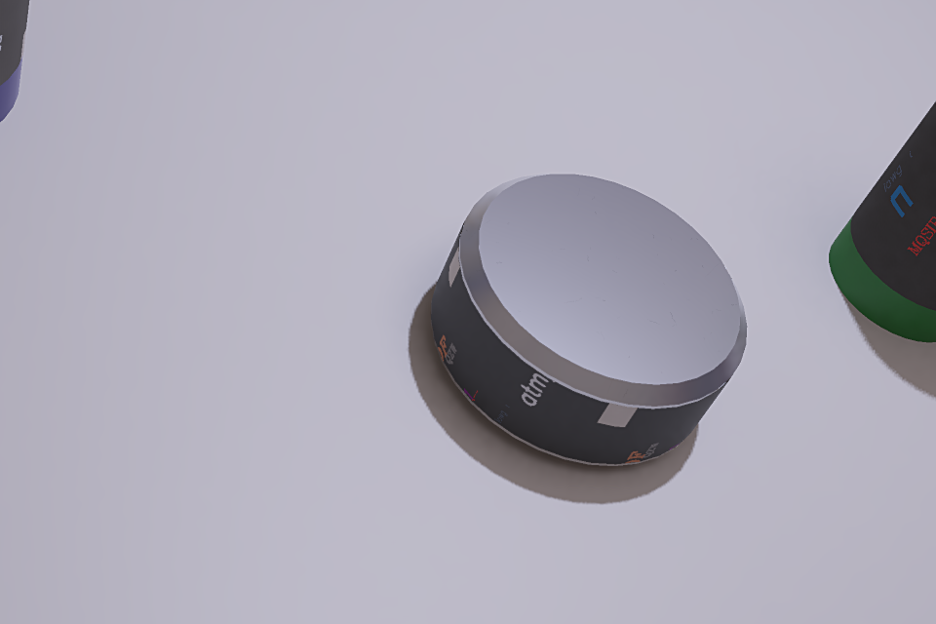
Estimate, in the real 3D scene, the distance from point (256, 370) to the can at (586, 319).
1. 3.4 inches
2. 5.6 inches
1

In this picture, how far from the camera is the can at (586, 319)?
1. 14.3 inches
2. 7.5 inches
1

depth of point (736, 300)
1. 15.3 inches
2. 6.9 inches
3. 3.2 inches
1

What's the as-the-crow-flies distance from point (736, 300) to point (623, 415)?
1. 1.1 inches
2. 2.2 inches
2

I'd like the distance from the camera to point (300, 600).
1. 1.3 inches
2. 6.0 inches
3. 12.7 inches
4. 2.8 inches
3

